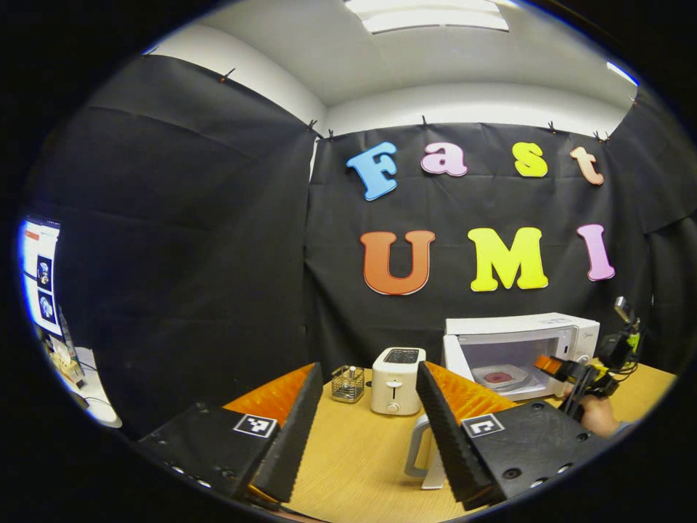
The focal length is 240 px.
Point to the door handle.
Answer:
[416, 454]

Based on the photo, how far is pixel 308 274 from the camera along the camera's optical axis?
1.024m

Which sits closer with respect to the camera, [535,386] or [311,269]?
[535,386]

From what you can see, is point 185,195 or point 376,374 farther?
point 185,195

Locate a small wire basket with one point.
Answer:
[348,383]

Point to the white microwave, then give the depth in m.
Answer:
[524, 331], 0.365 m

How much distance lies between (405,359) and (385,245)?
56.7cm

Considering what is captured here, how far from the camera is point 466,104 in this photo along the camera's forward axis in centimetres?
128.7

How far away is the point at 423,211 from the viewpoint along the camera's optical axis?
92.9 cm

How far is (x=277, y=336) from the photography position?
0.857 meters

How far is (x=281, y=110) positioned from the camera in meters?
0.897

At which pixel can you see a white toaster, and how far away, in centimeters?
[397,379], 42.9 centimeters

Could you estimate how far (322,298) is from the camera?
1.001 meters

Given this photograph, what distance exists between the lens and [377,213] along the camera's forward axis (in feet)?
3.259

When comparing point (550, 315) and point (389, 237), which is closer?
point (550, 315)

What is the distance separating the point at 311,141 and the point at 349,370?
1.203 meters

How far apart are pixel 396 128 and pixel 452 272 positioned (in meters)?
0.906

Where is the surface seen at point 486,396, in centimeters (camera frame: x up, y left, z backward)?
(-7.5, -6.4, -7.9)

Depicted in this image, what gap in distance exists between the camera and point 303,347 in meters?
0.947

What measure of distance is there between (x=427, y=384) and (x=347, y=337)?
888 mm

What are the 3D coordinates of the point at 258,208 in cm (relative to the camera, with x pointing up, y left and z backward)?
(23.6, 35.6, -84.6)
